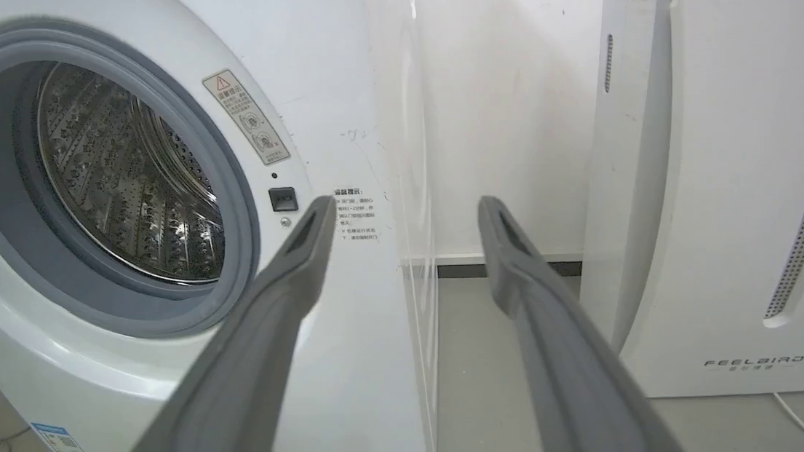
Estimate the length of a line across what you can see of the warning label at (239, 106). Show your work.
True span: about 8.2 cm
Edge pixels: (214, 74), (281, 160)
Apparent span = sqrt((281 - 214)^2 + (160 - 74)^2) = 109 px
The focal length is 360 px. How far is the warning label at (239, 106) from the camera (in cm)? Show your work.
Depth = focal length * true span / apparent span = 360 * 8.2 / 109 = 27.1 cm
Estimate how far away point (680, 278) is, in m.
0.454
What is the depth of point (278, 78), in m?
0.251
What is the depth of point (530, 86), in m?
0.726
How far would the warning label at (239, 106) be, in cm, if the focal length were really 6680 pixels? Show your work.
Depth = focal length * true span / apparent span = 6680 * 8.2 / 109 = 502.5 cm
